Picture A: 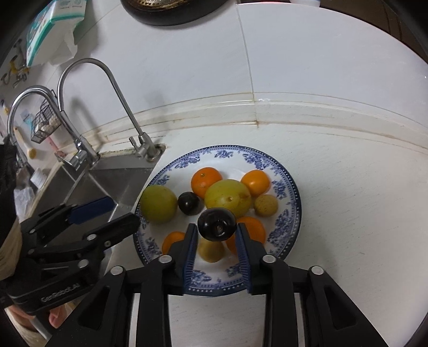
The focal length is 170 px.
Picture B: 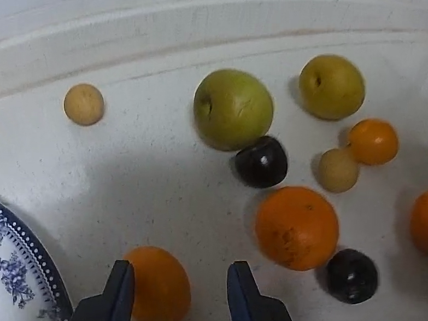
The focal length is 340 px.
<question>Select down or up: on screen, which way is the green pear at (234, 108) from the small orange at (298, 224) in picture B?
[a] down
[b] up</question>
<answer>[b]</answer>
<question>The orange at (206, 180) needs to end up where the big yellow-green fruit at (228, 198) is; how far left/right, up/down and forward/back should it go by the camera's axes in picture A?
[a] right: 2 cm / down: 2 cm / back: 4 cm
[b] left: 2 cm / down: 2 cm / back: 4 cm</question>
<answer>[a]</answer>
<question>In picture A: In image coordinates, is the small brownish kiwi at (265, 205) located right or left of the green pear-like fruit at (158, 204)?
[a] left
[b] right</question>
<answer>[b]</answer>
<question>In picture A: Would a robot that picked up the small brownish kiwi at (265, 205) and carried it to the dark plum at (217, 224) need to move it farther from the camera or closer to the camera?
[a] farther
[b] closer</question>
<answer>[b]</answer>
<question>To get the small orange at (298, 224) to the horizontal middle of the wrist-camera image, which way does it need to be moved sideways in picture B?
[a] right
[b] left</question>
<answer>[b]</answer>
